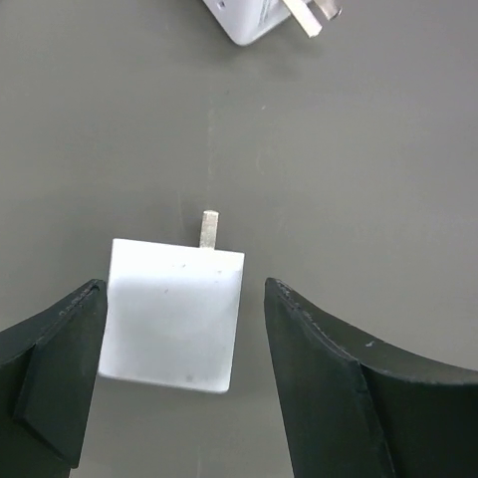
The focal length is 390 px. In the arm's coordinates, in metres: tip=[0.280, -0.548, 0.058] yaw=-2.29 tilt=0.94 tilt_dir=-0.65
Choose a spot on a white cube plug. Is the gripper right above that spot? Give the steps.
White cube plug: at (174, 314)
Spot straight below the gripper: (183, 289)
Error right in the picture ~ -0.003 m
Error up in the picture ~ -0.008 m
Picture right, in the arm's axes = (cos(yaw), sin(yaw)) = (cos(-2.29), sin(-2.29)) = (-0.659, -0.752)
Picture up, in the arm's axes = (-sin(yaw), cos(yaw)) = (0.752, -0.659)
Move = error right * picture right + error up * picture up = -0.003 * (-0.659, -0.752) + (-0.008) * (0.752, -0.659) = (-0.004, 0.008) m
Goal = tip + move = (0.280, -0.548) + (-0.004, 0.008) = (0.276, -0.540) m
Length of the move = sqrt((-0.004)**2 + 0.008**2) = 0.009 m
Lined up (within 0.02 m)? 0.009 < 0.02, so yes
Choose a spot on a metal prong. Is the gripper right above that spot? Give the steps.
Metal prong: at (209, 229)
Spot straight below the gripper: (183, 289)
Error right in the picture ~ 0.009 m
Error up in the picture ~ 0.026 m
Picture right, in the arm's axes = (cos(yaw), sin(yaw)) = (cos(-2.29), sin(-2.29)) = (-0.659, -0.752)
Picture up, in the arm's axes = (-sin(yaw), cos(yaw)) = (0.752, -0.659)
Move = error right * picture right + error up * picture up = 0.009 * (-0.659, -0.752) + 0.026 * (0.752, -0.659) = (0.014, -0.024) m
Goal = tip + move = (0.280, -0.548) + (0.014, -0.024) = (0.294, -0.572) m
Length of the move = sqrt(0.014**2 + (-0.024)**2) = 0.028 m
Lined up (within 0.02 m)? 0.028 >= 0.02, so no
